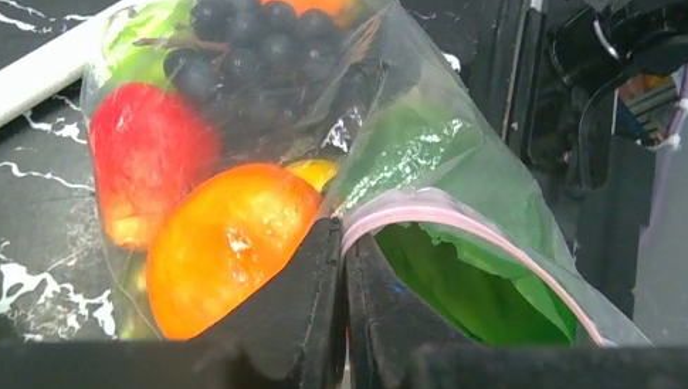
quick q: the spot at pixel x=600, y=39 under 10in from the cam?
no

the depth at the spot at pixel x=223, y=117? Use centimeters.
Somewhere near 28.2cm.

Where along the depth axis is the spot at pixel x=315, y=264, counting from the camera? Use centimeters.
11.1cm or so.

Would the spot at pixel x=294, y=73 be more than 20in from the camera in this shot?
no

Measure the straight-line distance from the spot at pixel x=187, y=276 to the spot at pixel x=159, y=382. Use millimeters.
205mm

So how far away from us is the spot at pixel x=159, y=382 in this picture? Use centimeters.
Approximately 3.3cm.

